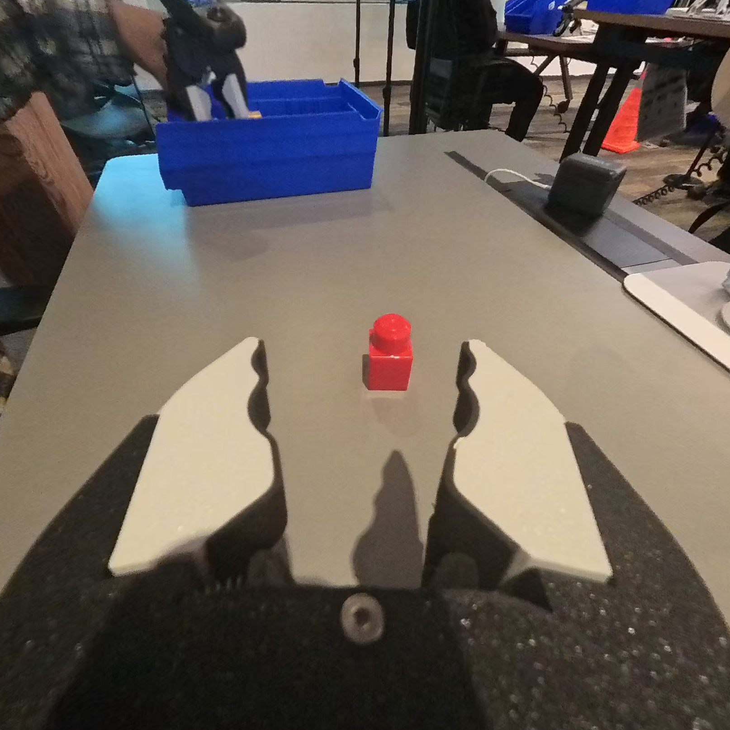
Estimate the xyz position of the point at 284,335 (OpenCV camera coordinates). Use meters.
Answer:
(-0.073, -0.027, 0.331)

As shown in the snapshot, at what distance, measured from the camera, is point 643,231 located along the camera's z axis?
48.5cm

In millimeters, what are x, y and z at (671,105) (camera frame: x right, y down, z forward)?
(1729, -1462, 2058)

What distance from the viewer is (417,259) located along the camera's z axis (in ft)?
1.395

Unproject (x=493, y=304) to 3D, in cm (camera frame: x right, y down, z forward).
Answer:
(13.1, -6.1, 37.0)

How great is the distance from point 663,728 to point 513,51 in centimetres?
413.3

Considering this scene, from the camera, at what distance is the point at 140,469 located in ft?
0.244

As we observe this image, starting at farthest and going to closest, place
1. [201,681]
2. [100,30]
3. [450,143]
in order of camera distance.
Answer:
[450,143] → [100,30] → [201,681]

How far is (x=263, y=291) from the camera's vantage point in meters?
0.376

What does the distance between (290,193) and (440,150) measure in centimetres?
33.7

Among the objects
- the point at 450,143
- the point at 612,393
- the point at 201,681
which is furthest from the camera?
the point at 450,143

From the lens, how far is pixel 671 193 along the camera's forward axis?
247.7cm

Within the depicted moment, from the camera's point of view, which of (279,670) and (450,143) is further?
(450,143)

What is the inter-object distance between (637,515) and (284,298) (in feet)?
1.119

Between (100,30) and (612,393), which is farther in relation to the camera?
(100,30)

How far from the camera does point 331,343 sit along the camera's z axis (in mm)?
325

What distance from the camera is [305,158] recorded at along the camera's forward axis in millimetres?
494

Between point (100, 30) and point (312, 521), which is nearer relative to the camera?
point (312, 521)

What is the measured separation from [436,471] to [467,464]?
0.176 metres

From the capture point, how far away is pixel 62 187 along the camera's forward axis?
675mm

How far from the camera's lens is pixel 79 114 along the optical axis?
6.239ft

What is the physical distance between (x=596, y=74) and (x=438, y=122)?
0.881 m

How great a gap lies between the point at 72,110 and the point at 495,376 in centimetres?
269.3
